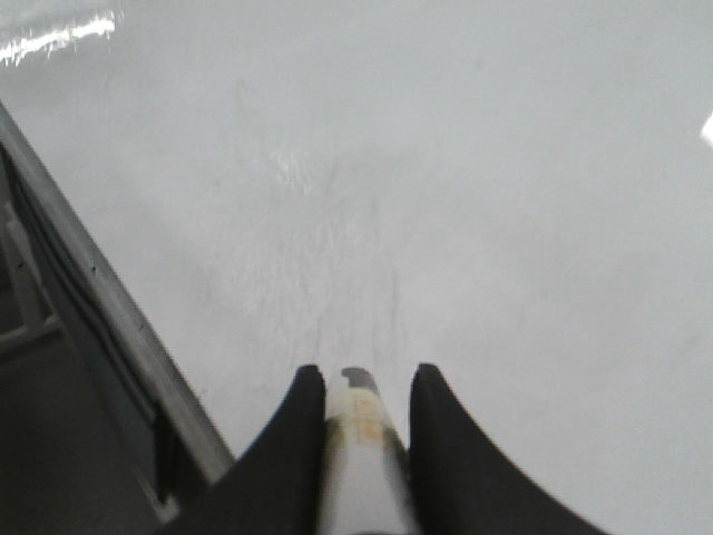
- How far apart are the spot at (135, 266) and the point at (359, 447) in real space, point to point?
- 31.6 cm
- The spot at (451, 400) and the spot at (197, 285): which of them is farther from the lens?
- The spot at (197, 285)
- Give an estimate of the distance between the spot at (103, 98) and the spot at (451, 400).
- 41.3 cm
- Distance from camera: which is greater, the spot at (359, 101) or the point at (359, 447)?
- The spot at (359, 101)
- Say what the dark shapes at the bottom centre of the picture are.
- They are the black fingers of the gripper, on either side of a blurry white object with a dark tip.
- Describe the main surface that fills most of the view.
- A smooth, pale grey tabletop
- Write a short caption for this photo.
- Gripper holding a white object over a pale surface
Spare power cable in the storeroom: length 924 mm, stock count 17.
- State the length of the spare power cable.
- The spare power cable is 924 mm long.
